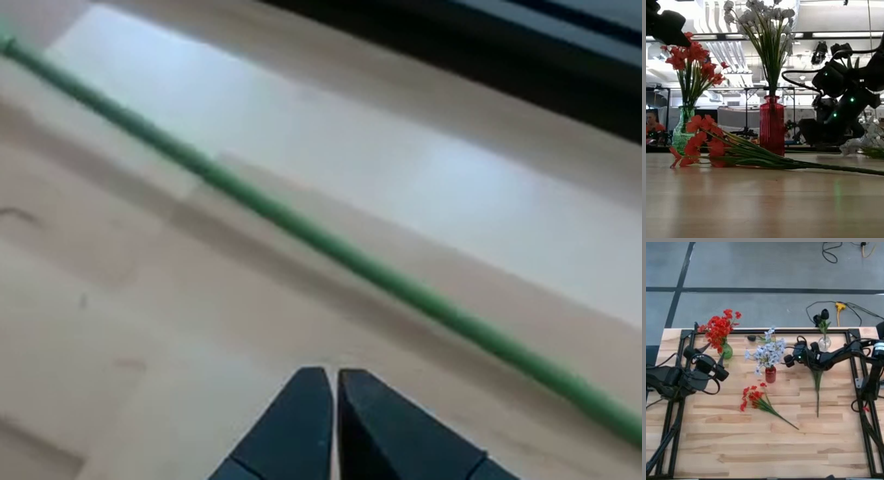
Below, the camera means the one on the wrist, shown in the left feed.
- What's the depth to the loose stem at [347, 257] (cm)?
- 14.4 cm
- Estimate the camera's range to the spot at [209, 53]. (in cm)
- 17.8 cm
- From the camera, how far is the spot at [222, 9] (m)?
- 0.189 m
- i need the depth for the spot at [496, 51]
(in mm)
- 177 mm
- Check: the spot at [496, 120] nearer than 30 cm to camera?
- Yes
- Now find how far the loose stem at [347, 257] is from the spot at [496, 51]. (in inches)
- 2.8 in
